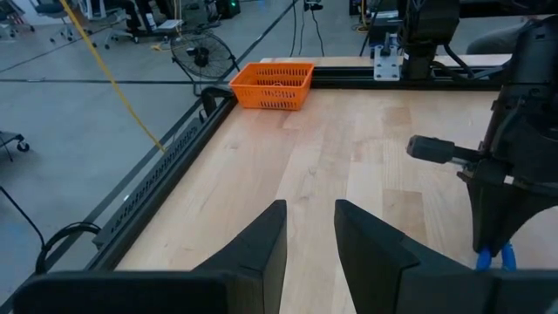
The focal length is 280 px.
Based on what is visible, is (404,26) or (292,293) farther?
(404,26)

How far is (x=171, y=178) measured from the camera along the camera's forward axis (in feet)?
1.395

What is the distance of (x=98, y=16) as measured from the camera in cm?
434.3

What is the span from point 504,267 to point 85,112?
3.289 meters

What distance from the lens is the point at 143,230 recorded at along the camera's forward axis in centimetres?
36.8

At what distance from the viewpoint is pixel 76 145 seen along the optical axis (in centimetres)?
229.1

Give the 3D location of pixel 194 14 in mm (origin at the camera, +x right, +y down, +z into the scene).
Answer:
(-1341, -2258, 4349)

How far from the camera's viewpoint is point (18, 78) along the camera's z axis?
3755mm

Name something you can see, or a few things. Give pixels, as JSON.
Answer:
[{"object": "orange basket", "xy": [272, 84]}]

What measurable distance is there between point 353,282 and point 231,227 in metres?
0.289

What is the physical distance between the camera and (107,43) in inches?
171.48

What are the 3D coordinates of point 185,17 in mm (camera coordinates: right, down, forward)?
(-1468, -2185, 4284)

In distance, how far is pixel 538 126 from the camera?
0.728 feet

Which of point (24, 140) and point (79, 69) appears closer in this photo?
point (24, 140)

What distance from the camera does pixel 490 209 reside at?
9.98 inches

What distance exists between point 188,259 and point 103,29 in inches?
225.36

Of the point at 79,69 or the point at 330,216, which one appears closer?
the point at 330,216

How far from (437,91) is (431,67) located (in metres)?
0.049
